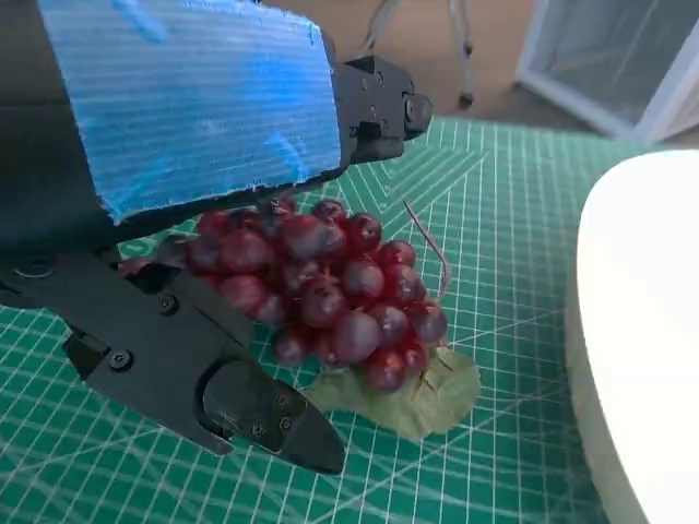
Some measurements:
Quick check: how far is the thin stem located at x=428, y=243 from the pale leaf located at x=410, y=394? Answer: It's about 10.6 centimetres.
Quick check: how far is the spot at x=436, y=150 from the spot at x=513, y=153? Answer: It's about 5.5 centimetres.
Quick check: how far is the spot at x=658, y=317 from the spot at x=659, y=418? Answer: It's about 5.5 centimetres.
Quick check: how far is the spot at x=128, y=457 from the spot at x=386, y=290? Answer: It's about 12.0 centimetres.
